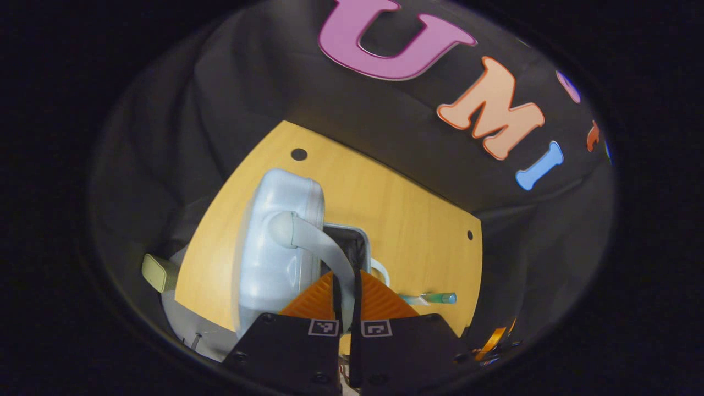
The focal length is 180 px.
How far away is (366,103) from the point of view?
41.2cm

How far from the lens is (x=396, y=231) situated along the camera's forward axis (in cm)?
55.5

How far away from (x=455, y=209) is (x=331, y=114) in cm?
69.2

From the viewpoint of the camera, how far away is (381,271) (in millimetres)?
423

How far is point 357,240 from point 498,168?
577 millimetres

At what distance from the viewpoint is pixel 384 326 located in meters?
0.06

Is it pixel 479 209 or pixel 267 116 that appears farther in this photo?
pixel 479 209

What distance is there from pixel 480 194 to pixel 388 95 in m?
0.59

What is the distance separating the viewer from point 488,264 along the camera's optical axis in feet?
2.44

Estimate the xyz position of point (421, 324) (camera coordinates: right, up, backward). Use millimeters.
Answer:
(33, -67, -60)

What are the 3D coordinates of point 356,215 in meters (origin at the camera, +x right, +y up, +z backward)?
(0.012, -0.045, -0.527)

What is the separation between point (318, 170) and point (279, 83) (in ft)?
1.16

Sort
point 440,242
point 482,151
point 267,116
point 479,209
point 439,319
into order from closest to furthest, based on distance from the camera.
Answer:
point 439,319 → point 482,151 → point 267,116 → point 440,242 → point 479,209

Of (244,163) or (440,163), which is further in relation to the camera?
(440,163)

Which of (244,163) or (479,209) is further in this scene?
(479,209)

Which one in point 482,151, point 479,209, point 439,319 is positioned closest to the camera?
point 439,319

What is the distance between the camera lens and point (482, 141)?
0.40m

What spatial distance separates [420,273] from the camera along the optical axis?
1.688 feet

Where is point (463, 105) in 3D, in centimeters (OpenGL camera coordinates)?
(28.8, 28.3, -31.9)

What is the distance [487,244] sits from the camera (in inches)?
30.60

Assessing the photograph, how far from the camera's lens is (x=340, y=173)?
57.4cm

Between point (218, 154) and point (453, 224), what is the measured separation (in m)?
1.19

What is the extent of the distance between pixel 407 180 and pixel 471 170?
26.2 cm
